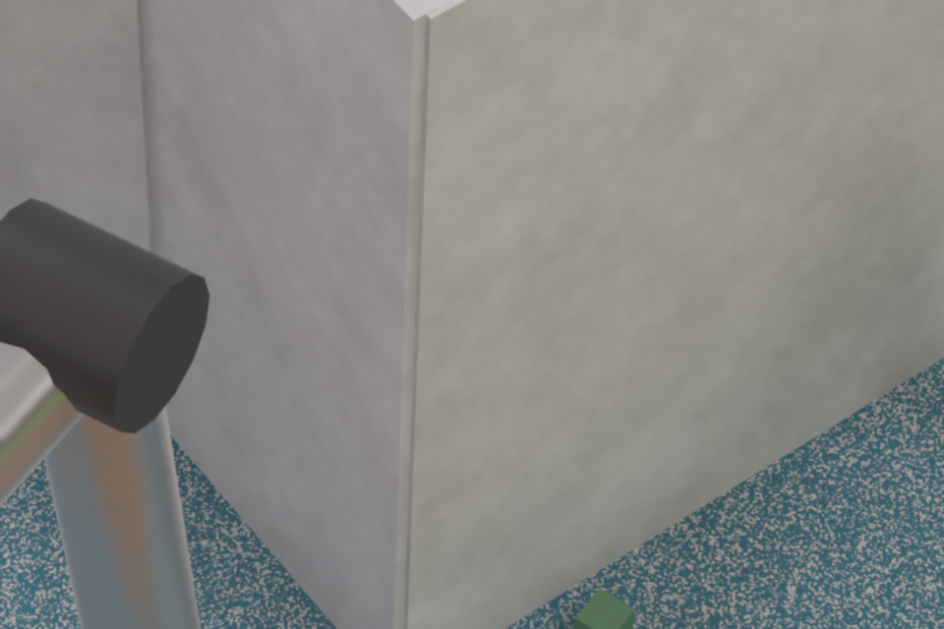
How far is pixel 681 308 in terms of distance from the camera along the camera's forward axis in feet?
6.857

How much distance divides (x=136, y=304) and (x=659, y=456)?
67.3 centimetres

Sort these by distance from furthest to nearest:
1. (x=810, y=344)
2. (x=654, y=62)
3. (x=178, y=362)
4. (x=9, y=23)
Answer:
(x=810, y=344) → (x=9, y=23) → (x=654, y=62) → (x=178, y=362)

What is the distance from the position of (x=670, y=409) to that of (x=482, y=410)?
0.184m

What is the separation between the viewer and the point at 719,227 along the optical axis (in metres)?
2.053

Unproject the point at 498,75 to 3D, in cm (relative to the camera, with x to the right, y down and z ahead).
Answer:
(1.3, -11.8, 180.0)

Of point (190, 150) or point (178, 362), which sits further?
point (190, 150)

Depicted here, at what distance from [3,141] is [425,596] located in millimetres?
361

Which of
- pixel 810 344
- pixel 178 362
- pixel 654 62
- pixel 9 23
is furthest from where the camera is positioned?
pixel 810 344

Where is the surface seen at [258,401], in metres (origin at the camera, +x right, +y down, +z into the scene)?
(-0.126, 0.051, 2.148)

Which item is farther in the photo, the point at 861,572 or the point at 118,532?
the point at 861,572

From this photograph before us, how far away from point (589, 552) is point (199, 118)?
40.2 cm

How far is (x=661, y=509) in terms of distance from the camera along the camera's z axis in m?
2.253

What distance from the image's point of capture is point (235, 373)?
7.078 feet

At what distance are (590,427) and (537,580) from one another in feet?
0.446

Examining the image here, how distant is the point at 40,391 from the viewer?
160.5 centimetres

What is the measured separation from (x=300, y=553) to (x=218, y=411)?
0.327 feet

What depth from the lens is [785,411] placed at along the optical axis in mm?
2271

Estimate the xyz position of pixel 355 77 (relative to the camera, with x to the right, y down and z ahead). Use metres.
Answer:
(-0.058, -0.118, 1.813)

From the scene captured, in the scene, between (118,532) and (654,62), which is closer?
(118,532)

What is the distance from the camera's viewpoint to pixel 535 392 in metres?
2.047

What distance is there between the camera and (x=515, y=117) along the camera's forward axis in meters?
1.837

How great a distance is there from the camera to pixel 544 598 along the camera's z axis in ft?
7.325
